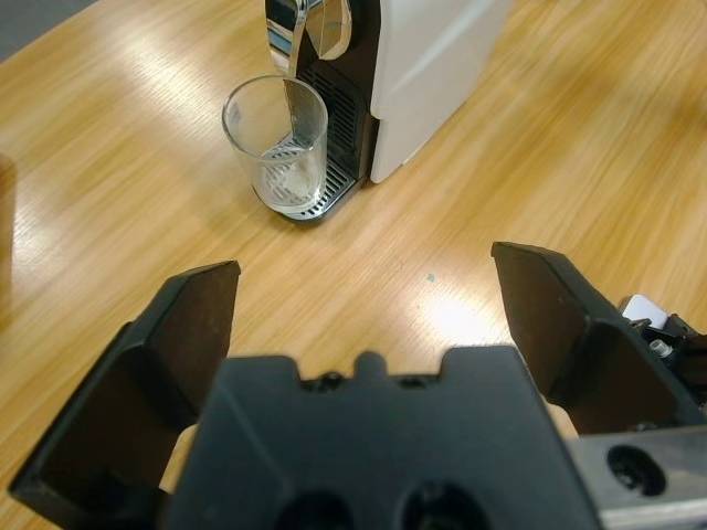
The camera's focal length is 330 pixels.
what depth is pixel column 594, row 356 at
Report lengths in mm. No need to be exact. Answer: 75
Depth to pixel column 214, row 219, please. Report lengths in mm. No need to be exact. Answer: 321
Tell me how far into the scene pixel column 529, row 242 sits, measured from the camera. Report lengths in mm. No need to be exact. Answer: 347
